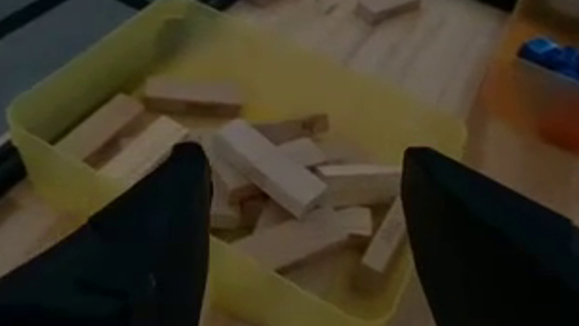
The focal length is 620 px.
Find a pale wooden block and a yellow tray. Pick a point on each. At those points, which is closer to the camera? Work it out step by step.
Pale wooden block: at (248, 151), depth ≈ 38.8 cm
Yellow tray: at (181, 39), depth ≈ 51.2 cm
Compare the depths: 38.8 < 51.2
Answer: pale wooden block
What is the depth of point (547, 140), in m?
0.527
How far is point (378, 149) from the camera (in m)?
0.466
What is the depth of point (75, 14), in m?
2.006
